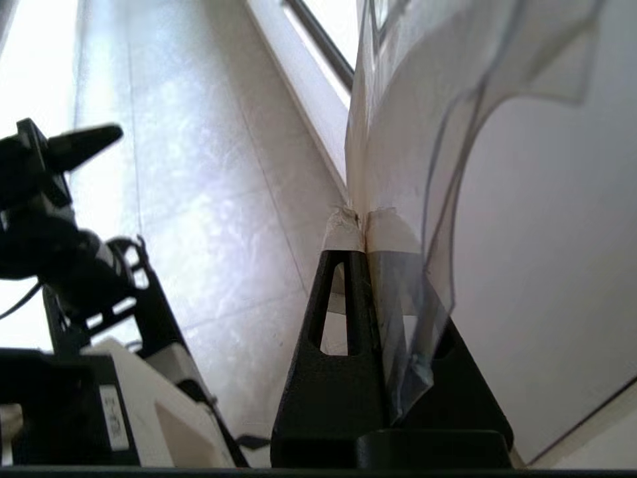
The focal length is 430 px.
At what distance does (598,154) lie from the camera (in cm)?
47.5

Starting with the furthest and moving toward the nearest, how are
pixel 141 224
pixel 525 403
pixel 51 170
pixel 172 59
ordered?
pixel 172 59, pixel 141 224, pixel 525 403, pixel 51 170

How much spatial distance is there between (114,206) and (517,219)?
1866 millimetres

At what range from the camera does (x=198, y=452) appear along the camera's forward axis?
35.7 centimetres

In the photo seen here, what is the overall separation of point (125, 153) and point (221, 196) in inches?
27.29

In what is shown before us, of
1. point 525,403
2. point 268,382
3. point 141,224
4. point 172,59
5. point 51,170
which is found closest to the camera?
point 51,170

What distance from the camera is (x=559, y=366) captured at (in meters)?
0.706

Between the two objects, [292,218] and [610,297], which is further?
[292,218]

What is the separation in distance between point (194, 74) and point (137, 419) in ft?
8.871

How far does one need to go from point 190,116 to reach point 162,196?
1.968 ft

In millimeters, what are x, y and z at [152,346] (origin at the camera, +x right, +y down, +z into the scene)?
(-203, 132, 536)

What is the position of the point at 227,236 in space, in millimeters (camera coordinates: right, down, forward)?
(-375, -10, 1815)

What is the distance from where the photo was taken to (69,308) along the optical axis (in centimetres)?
53.2

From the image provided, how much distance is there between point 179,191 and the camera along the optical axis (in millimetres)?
2035

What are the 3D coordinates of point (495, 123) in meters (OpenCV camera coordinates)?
(0.269, -0.175, 0.651)

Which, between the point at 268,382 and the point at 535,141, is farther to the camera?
the point at 268,382

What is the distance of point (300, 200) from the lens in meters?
1.875

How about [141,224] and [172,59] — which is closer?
[141,224]

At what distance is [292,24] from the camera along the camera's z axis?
1.742 metres

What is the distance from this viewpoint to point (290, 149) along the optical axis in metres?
2.098

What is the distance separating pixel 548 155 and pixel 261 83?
2152 millimetres

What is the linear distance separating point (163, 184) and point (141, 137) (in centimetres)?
44.5

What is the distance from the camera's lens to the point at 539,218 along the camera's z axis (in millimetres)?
626
